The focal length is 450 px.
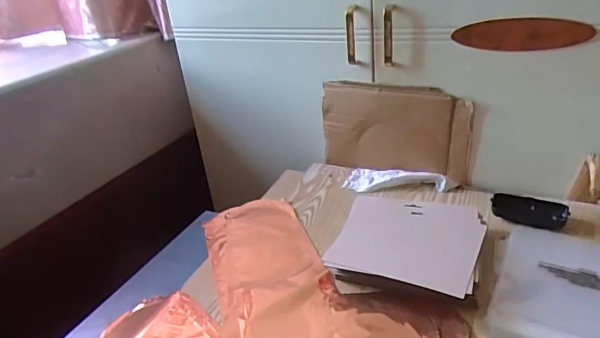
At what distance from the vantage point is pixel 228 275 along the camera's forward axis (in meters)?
0.68

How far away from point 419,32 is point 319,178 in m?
0.33

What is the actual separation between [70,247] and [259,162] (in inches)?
19.42

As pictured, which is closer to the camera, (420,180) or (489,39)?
(489,39)

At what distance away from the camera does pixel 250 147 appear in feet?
3.91

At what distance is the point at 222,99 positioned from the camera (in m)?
1.13

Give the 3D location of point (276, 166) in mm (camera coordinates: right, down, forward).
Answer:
(-64, -6, 1213)

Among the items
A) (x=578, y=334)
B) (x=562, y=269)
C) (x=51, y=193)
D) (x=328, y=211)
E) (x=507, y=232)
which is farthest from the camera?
(x=51, y=193)

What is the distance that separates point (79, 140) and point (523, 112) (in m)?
0.90

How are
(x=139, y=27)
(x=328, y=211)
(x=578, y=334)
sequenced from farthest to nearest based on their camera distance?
(x=139, y=27) → (x=328, y=211) → (x=578, y=334)

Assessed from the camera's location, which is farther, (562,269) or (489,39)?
(489,39)

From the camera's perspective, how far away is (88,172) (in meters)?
1.06

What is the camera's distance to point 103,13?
1.17 metres

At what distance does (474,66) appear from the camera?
741mm

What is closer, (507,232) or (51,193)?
(507,232)

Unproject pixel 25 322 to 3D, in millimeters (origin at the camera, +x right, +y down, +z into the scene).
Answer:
(-483, 270, 788)

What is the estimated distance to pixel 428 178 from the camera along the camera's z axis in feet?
2.71

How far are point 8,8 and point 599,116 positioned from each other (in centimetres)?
152.7

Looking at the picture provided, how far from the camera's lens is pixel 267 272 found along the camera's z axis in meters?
0.68

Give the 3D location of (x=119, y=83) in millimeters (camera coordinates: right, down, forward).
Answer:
(-440, -209, 1090)

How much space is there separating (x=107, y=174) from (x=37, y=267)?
32.5 cm

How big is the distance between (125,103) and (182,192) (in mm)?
279

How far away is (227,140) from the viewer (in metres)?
1.17
